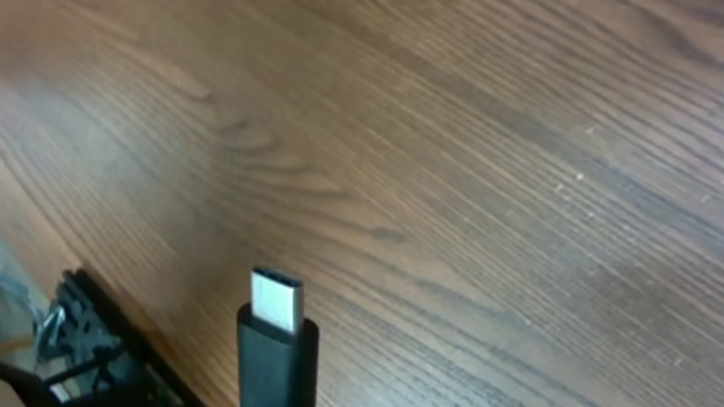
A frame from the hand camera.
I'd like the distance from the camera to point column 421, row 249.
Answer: 35.1 centimeters
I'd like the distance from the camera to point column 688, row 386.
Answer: 28.9 centimeters
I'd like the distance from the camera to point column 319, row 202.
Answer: 38.4 centimeters
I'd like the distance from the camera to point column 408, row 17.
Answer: 35.5 centimeters
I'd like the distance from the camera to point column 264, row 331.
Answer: 8.3 centimeters
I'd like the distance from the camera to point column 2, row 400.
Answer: 29.1 centimeters
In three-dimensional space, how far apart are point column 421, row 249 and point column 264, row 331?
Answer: 27.3 centimeters
